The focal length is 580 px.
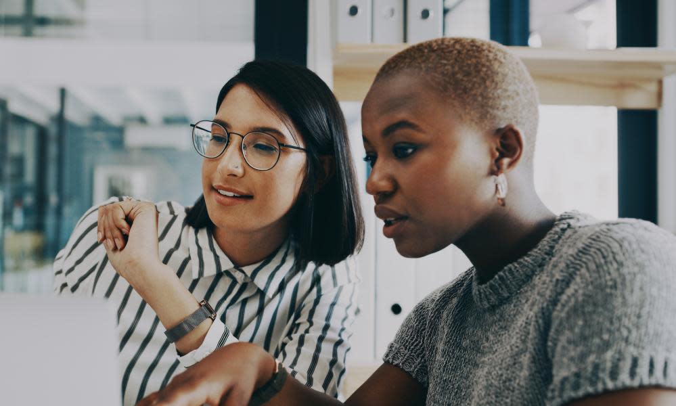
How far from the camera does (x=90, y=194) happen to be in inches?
111

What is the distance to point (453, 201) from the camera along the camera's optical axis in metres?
0.74

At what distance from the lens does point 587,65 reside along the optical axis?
6.45ft

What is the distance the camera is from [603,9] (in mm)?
2244

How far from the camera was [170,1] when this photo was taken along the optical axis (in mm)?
2348

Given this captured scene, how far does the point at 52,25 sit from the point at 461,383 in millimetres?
2355

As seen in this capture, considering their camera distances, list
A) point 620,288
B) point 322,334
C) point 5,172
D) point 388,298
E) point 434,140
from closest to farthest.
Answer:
point 620,288, point 434,140, point 322,334, point 388,298, point 5,172

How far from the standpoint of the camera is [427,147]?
74 centimetres

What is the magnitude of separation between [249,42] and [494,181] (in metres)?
1.71

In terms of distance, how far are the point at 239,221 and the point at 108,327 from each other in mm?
780

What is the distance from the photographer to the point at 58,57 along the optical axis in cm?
224

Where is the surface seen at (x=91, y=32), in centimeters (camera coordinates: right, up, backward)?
(-100, 69, -237)

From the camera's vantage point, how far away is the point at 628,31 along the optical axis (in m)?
2.21

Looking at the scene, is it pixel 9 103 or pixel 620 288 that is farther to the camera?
pixel 9 103

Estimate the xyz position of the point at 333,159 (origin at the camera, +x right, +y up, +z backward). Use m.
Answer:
(-0.01, 0.10, -1.33)

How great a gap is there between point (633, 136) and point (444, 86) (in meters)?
1.77

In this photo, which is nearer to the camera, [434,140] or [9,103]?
[434,140]

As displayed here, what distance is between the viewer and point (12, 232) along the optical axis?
9.00 feet

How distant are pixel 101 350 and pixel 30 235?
2.70 metres

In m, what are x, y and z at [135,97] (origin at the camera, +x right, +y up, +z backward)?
(-0.99, 0.52, -2.85)

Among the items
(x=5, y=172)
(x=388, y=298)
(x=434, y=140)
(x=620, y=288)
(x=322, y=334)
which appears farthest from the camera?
(x=5, y=172)

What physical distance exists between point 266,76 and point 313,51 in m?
0.84

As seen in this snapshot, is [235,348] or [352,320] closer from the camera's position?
[235,348]
